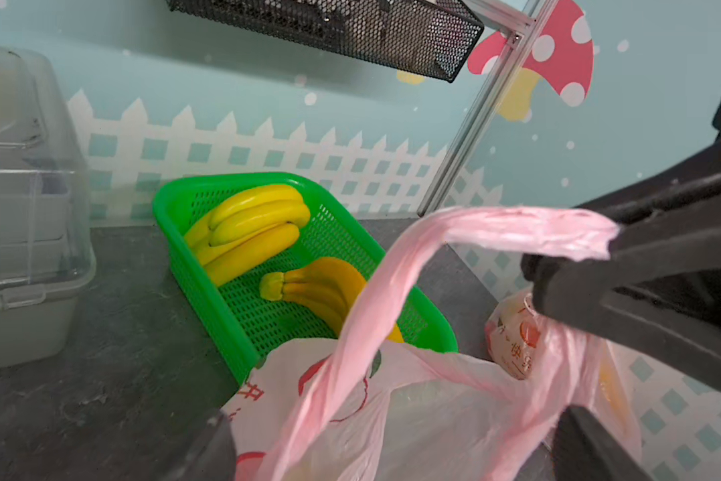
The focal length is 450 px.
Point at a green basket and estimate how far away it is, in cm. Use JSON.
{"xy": [276, 318], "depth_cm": 59.0}
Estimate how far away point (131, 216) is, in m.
0.651
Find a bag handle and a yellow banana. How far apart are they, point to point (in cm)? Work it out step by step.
Bag handle: at (553, 232), depth ≈ 8.7 cm
Yellow banana: at (254, 218), depth ≈ 57.5 cm
Offset across the image ≈ 20.8 cm
Depth offset = 57.5 − 8.7 = 48.8 cm
Total distance = √(offset across the image² + depth offset²) = √(20.8² + 48.8²) = 53.0 cm
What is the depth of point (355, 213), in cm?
94.7
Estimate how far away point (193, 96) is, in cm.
60.6
